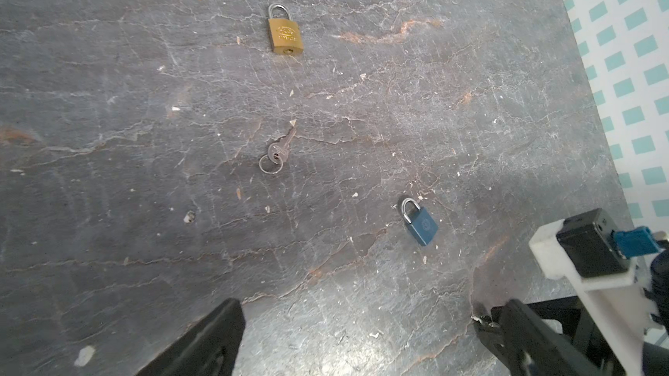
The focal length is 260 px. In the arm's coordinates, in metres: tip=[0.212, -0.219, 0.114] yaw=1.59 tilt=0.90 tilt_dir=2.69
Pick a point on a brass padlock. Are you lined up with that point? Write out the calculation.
Brass padlock: pixel (285, 34)
Spot straight below the gripper: (292, 287)
Gap right in the image ≈ -0.023 m
Gap up in the image ≈ 0.184 m
Image right, in the arm's axes = (cos(yaw), sin(yaw)) = (cos(1.59), sin(1.59)) = (-0.019, 1.000)
Image up, in the arm's axes = (-sin(yaw), cos(yaw)) = (-1.000, -0.019)
Move = gap right · image right + gap up · image up = -0.023 · (-0.019, 1.000) + 0.184 · (-1.000, -0.019) = (-0.184, -0.026) m
New position = tip + move = (0.212, -0.219) + (-0.184, -0.026) = (0.028, -0.245) m
Distance to move = √((-0.184)² + (-0.026)²) = 0.186 m
Lined up (within 0.02 m)? 0.186 ≥ 0.02, so no
